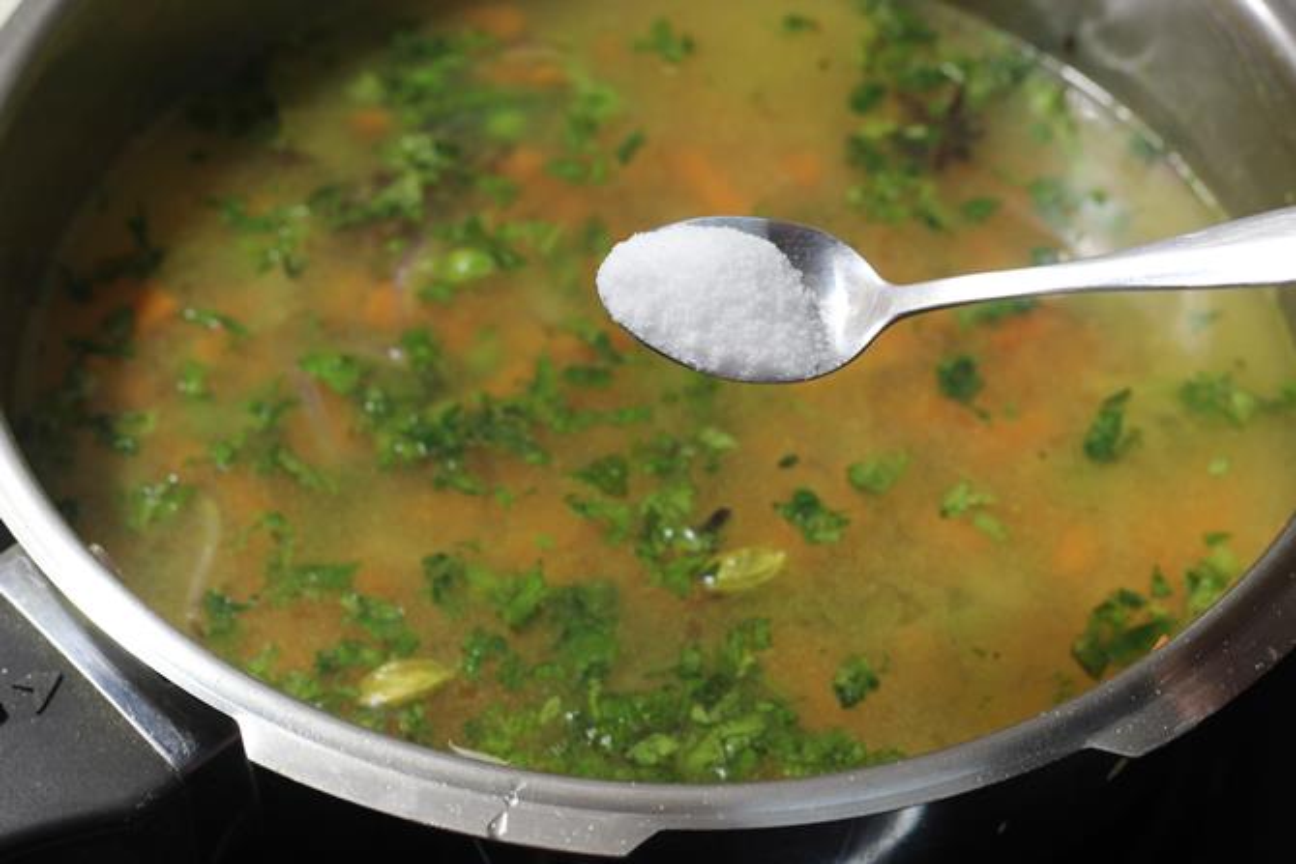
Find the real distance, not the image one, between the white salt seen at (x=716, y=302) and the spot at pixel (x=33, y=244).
It's about 14.8 cm.

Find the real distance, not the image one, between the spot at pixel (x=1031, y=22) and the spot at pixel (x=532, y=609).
It's about 18.5 cm.

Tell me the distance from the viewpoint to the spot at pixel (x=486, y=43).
Roughly 49.6 cm from the viewpoint.

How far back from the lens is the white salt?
It's roughly 36.6 cm from the lens.

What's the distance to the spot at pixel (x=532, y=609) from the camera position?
40.0 cm, roughly.

